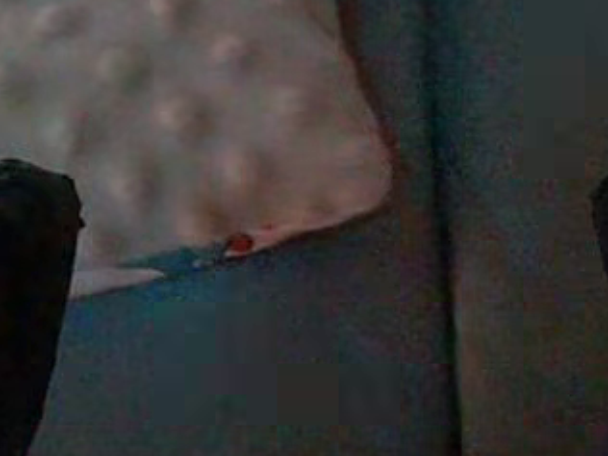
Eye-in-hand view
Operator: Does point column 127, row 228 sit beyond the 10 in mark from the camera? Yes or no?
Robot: no
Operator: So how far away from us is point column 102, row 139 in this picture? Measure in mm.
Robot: 184 mm
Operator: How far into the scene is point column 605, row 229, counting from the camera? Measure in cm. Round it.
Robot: 10 cm
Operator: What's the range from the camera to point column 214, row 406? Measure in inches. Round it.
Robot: 8 in
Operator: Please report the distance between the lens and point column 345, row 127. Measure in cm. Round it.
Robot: 20 cm
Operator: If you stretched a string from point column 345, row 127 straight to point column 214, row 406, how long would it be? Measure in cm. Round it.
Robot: 8 cm
